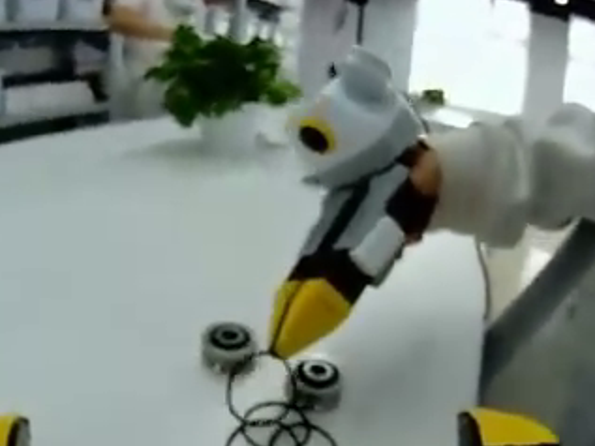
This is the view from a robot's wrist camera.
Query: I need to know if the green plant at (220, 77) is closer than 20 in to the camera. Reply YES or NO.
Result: NO
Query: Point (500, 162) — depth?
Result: Around 10.3 in
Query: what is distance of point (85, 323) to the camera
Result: Around 11.4 in
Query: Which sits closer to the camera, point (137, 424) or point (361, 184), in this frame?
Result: Point (137, 424)
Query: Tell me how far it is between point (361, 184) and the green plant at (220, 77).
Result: Around 25.8 in
